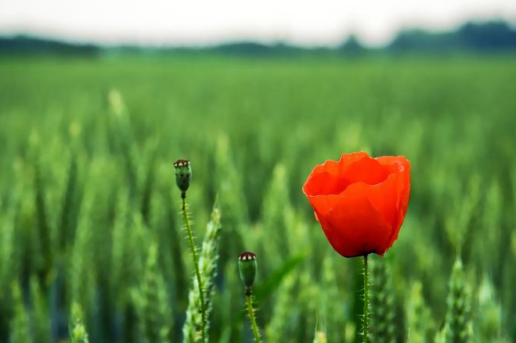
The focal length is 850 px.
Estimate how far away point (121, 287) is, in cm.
72.6
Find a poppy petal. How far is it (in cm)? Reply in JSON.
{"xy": [355, 227], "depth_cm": 36.3}
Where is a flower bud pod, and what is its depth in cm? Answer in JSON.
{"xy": [247, 269], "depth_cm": 33.8}
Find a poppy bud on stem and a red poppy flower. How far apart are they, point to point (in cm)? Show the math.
Poppy bud on stem: at (182, 175), depth ≈ 35.2 cm
Red poppy flower: at (360, 201), depth ≈ 35.9 cm
Difference in the image plane ≈ 7.5 cm
Depth difference = 35.9 − 35.2 = 0.7 cm
Total distance = √(difference in the image plane² + depth difference²) = √(7.5² + 0.7²) = 7.5 cm
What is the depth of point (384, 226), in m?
0.361
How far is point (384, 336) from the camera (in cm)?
46.3
